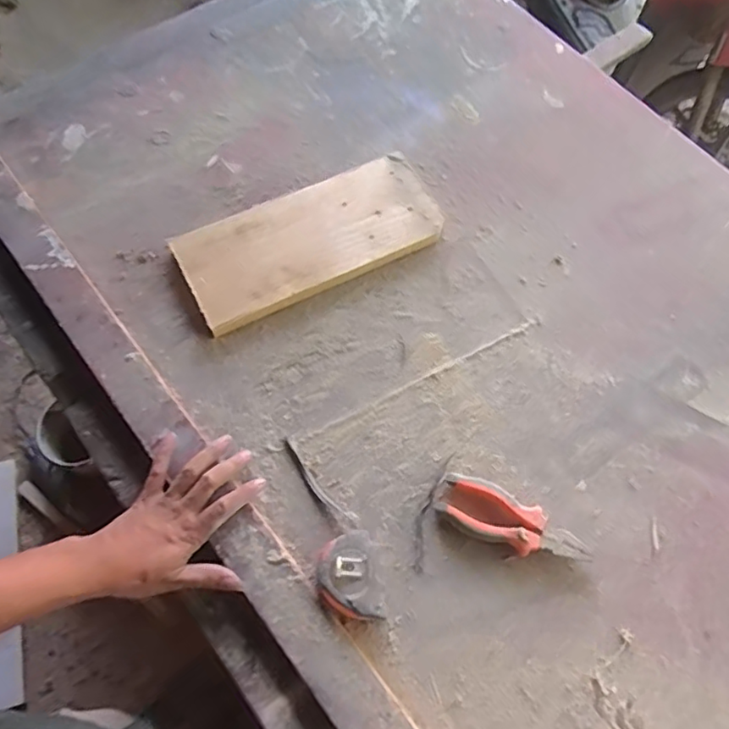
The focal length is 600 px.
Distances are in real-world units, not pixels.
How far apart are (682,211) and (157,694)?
4.785ft

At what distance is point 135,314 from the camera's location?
2.386ft

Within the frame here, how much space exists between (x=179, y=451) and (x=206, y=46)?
0.624 meters

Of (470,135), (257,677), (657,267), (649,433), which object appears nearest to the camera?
(257,677)

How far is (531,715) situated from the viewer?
0.564m

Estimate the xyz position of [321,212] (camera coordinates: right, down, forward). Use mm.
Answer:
(-54, -192, 756)

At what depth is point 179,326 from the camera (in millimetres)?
716

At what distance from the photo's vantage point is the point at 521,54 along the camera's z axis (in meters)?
0.920

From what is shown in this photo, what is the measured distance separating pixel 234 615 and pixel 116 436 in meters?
0.234

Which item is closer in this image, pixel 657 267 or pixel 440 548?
pixel 440 548

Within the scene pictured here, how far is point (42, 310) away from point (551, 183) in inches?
26.32

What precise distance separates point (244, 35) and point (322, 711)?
2.973ft

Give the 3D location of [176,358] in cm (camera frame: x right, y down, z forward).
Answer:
(-21.9, -0.7, 70.6)

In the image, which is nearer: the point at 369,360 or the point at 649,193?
the point at 369,360

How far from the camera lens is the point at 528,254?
0.766 meters

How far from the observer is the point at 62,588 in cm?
51.6

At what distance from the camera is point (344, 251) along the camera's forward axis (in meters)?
0.741

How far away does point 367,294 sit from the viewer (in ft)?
2.424

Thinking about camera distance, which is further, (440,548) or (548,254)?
(548,254)

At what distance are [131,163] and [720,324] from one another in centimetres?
79.2

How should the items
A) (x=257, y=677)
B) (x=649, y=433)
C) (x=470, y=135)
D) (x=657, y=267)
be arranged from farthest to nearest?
(x=470, y=135), (x=657, y=267), (x=649, y=433), (x=257, y=677)

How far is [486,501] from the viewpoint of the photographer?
24.87 inches

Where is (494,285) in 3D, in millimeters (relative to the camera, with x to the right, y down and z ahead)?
(163, -99, 748)
